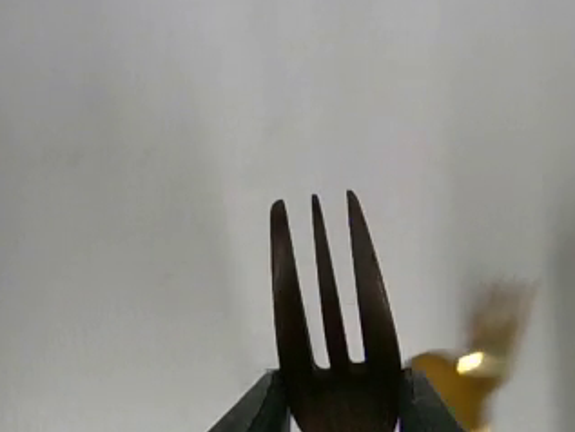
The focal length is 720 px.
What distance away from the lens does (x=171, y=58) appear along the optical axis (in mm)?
341

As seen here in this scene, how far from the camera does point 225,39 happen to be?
34.3cm

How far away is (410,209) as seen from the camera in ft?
1.10

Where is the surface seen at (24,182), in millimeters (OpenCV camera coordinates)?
(-114, -14, 333)

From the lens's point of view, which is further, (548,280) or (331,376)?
(548,280)

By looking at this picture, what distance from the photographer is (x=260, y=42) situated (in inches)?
13.54

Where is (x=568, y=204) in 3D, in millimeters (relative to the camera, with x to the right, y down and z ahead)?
(137, -6, 339)

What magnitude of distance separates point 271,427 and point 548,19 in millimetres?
302

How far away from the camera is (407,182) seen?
1.108 ft

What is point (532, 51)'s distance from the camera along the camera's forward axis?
348mm

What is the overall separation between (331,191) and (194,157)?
0.06 m

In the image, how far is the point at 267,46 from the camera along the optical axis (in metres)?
0.34

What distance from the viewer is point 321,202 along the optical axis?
13.21 inches

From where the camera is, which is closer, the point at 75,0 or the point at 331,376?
the point at 331,376

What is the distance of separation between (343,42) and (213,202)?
0.317 ft

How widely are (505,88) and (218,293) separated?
16.8 centimetres

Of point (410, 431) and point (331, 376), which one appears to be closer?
point (410, 431)
